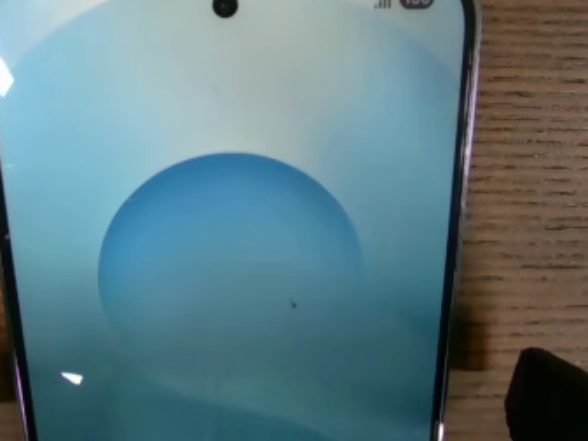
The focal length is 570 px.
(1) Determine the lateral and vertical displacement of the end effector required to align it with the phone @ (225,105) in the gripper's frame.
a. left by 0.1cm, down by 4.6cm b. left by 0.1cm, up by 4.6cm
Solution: b.
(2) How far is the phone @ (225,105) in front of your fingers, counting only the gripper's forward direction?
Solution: 0.6cm
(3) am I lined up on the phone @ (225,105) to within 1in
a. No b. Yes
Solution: a.
